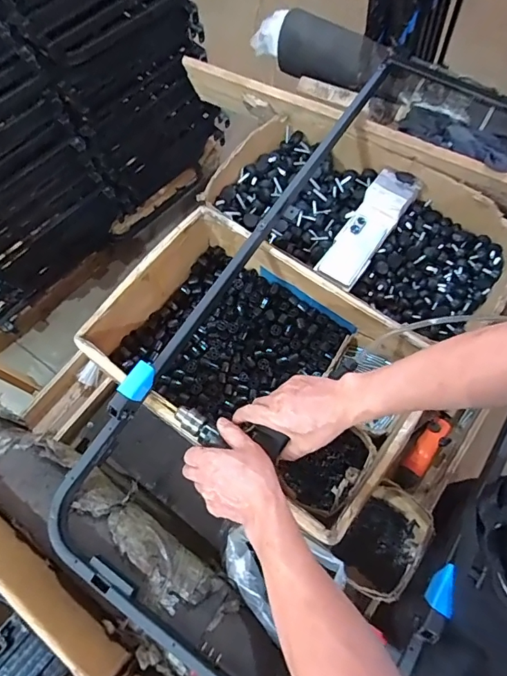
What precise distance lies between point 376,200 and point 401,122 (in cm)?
16.5

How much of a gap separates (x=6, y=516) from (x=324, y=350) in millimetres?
581

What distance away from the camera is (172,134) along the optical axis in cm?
176.2

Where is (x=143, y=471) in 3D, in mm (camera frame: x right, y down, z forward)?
(-215, 261, 863)

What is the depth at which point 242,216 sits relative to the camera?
35.77 inches

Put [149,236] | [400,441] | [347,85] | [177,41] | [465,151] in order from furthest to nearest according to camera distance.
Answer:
1. [149,236]
2. [177,41]
3. [347,85]
4. [465,151]
5. [400,441]

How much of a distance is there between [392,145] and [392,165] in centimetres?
4.8

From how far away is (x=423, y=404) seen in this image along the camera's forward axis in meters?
0.511

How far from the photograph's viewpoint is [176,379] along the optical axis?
834 millimetres

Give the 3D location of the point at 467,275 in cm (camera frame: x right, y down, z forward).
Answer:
(42.6, -12.4, 87.2)

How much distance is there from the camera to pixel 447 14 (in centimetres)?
115.9

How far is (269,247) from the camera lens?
77.1 cm

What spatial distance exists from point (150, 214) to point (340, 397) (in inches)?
53.76

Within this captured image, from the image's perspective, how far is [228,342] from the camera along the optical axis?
874 millimetres

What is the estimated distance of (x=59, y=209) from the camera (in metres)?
1.705

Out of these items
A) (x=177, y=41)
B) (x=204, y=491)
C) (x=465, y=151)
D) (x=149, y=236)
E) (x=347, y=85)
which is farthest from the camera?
(x=149, y=236)

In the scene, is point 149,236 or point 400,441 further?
point 149,236

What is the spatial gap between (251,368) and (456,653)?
0.519m

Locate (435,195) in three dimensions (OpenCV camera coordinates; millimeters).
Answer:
(371, -290, 894)

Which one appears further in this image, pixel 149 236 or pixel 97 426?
pixel 149 236

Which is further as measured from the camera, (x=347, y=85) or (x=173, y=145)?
(x=173, y=145)

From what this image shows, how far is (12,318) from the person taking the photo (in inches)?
62.64

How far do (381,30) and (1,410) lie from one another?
3.505 ft
